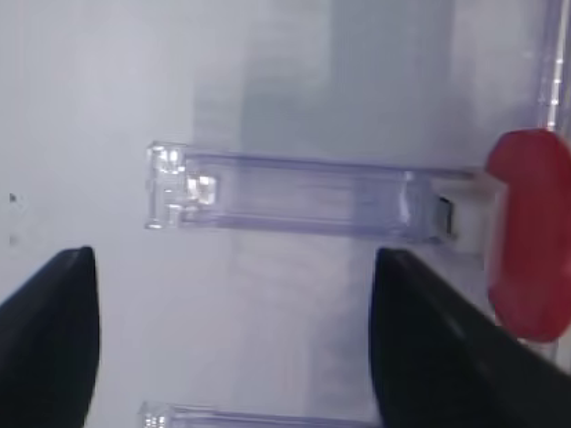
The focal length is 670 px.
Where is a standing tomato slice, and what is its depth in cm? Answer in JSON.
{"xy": [534, 234], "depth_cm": 24.2}
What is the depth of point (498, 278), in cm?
25.9
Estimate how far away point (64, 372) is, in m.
0.098
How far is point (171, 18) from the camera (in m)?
0.298
